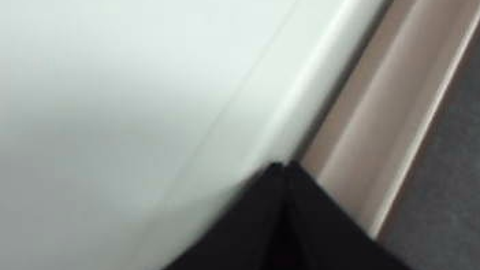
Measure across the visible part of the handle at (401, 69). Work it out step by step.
True size ≈ 2.3 cm
Edge pixels: (364, 51), (447, 91)
Size in pixels = √((447 - 364)² + (91 - 51)²) = 92 px
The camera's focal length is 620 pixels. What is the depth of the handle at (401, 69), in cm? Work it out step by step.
Distance from the camera = focal length · true size / size in pixels = 620 · 2.3 / 92 = 15.5 cm
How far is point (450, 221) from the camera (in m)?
0.33
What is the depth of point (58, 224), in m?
0.13
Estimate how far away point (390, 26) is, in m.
0.16
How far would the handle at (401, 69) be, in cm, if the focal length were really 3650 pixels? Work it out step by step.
Distance from the camera = focal length · true size / size in pixels = 3650 · 2.3 / 92 = 91.2 cm
